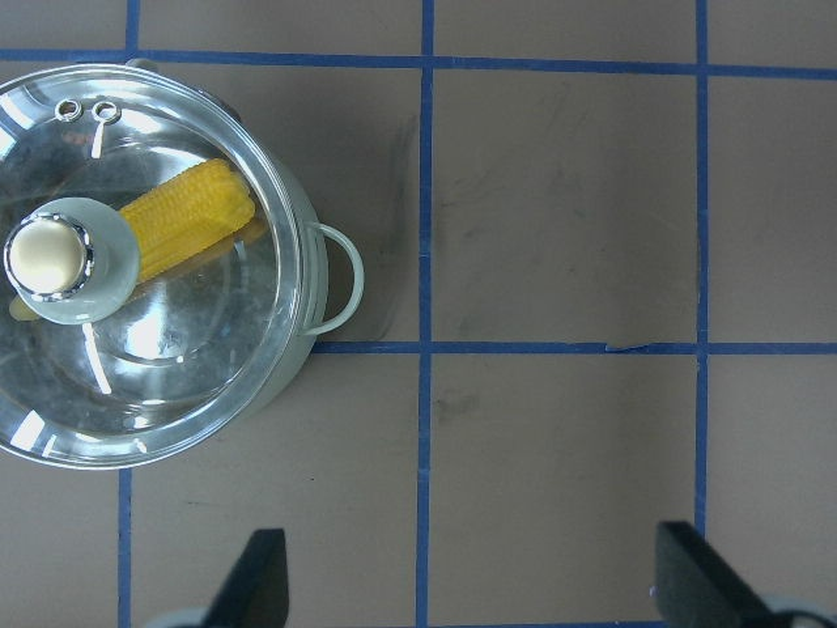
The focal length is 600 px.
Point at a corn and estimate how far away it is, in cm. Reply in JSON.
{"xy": [187, 215], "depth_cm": 40.4}
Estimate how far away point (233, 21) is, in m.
0.494
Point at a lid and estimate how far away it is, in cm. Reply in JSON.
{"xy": [118, 385], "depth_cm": 43.2}
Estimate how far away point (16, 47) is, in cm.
48.7
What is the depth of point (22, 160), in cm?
39.4
